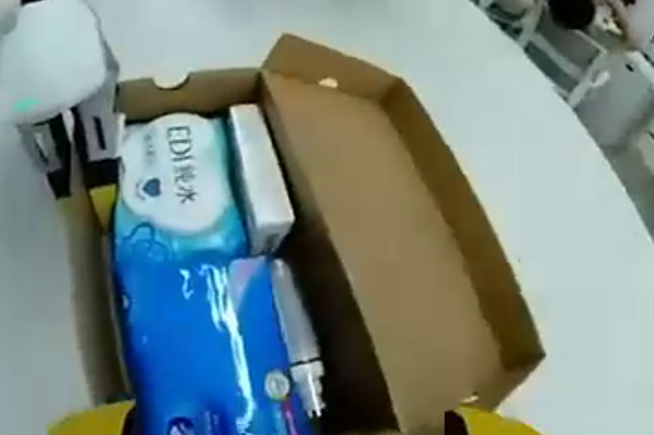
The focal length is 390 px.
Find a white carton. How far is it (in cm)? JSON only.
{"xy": [258, 178], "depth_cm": 27.8}
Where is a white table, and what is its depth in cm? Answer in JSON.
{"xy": [548, 234], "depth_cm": 42.0}
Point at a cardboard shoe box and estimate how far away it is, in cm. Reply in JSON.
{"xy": [438, 224], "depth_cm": 32.2}
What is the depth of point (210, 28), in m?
0.47
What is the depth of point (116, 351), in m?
0.24
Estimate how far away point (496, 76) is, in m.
0.60
